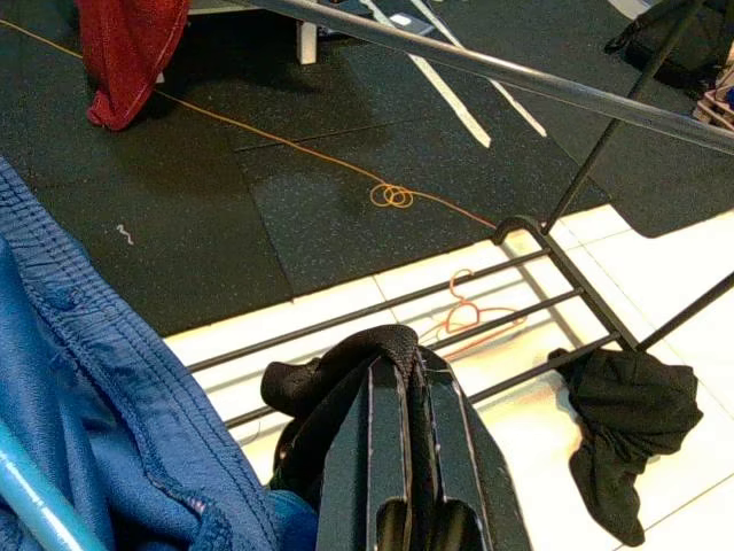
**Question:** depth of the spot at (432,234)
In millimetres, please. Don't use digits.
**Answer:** one thousand sixty-six millimetres

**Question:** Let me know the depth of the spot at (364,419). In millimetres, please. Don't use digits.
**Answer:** eighty-two millimetres

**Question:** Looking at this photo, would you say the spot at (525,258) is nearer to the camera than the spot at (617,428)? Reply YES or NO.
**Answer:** NO

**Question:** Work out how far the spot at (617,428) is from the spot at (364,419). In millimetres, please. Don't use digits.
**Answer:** eight hundred seventy-two millimetres

